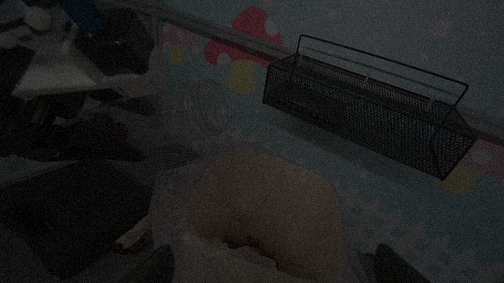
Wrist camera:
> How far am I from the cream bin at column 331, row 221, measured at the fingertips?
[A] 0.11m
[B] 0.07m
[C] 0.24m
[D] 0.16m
[C]
